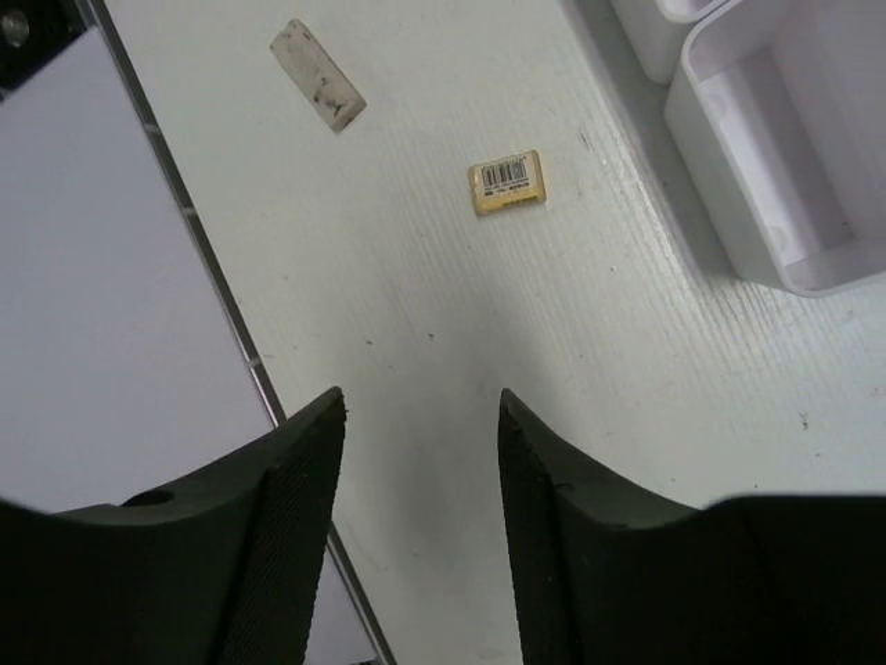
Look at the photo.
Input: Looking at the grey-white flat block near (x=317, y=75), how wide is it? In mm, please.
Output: about 22 mm
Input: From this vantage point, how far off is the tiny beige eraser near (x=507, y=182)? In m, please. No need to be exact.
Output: about 0.25 m
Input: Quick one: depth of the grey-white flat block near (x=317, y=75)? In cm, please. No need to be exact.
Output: about 27 cm
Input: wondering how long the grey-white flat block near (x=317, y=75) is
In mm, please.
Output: about 57 mm
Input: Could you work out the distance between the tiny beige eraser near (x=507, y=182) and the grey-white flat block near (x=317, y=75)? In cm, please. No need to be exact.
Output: about 11 cm
